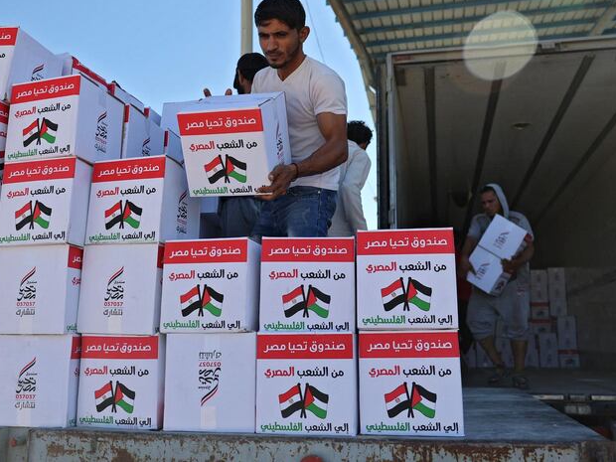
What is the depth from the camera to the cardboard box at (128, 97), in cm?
347.5
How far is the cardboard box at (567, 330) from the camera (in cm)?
747.7
